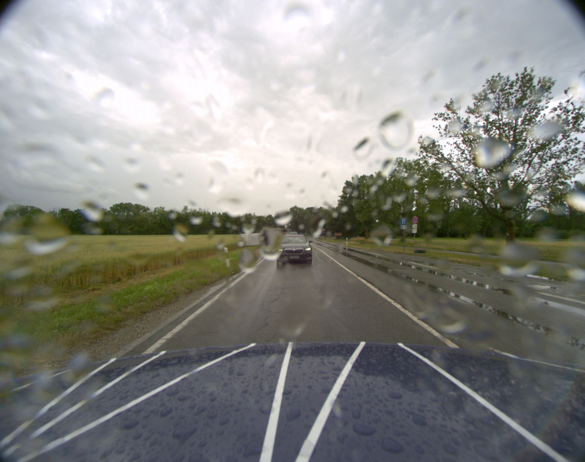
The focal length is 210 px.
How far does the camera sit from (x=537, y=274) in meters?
9.07

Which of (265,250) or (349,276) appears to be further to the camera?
(265,250)

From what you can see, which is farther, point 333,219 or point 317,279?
point 333,219

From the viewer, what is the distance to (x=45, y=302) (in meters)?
5.86

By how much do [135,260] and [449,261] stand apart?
17163 mm

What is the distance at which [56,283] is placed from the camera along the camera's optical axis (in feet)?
20.6

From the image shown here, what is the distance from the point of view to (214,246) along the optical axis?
19.2 m

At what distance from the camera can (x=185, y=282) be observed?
693cm

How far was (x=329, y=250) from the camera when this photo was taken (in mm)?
19616

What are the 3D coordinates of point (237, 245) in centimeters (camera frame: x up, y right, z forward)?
(-179, -678, 2611)

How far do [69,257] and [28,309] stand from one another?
5.17 metres

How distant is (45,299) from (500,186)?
24.3 meters

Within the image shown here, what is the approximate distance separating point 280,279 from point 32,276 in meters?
7.02

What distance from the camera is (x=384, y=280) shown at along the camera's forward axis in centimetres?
739

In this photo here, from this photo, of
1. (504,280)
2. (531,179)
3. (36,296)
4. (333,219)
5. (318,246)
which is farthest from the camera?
(333,219)

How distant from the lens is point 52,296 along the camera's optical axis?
6100 millimetres

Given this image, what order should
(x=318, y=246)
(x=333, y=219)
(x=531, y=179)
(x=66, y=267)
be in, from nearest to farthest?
(x=66, y=267)
(x=531, y=179)
(x=318, y=246)
(x=333, y=219)

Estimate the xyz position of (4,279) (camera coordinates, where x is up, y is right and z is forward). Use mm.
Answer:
(-1258, -7442, 5438)

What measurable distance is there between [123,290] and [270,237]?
5357 cm

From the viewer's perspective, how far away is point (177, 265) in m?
13.0

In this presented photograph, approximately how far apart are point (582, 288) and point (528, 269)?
138 inches

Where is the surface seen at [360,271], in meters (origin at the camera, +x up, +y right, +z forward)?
(-1.68, 2.79, 8.71)

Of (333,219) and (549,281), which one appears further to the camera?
(333,219)
